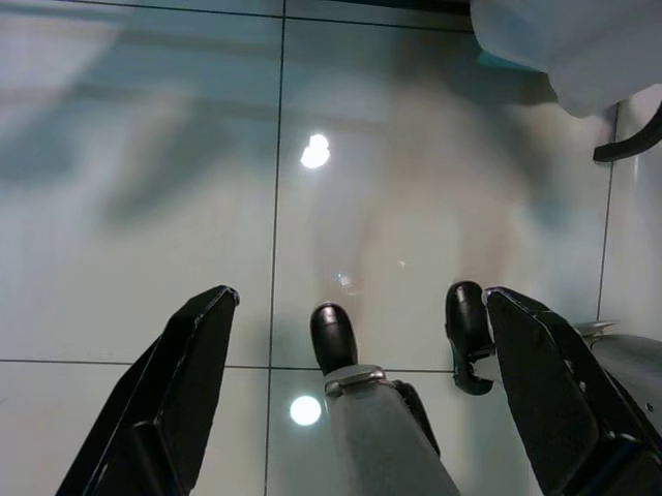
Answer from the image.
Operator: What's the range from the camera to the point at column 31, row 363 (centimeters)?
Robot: approximately 68.3 centimeters
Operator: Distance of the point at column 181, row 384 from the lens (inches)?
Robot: approximately 3.0 inches
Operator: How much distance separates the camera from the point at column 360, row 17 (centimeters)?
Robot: approximately 70.4 centimeters
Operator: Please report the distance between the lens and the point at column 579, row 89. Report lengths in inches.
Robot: approximately 20.1 inches
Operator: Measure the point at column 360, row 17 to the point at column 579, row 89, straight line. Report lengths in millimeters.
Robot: approximately 374 millimeters
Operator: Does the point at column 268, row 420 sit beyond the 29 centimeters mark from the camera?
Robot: yes
